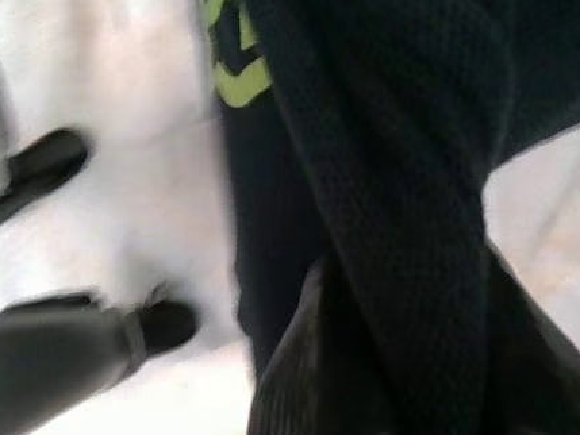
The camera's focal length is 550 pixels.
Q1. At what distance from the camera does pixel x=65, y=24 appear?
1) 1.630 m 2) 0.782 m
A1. 2

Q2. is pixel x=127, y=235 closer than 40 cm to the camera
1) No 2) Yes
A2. 1

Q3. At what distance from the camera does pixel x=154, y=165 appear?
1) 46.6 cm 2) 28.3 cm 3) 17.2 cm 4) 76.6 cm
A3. 4

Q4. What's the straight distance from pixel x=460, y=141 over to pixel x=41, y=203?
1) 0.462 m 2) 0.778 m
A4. 2

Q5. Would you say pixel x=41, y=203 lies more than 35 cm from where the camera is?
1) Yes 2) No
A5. 1

